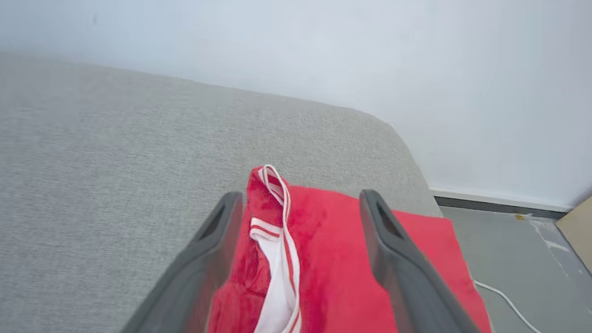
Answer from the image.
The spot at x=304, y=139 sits 35.2 centimeters from the camera.
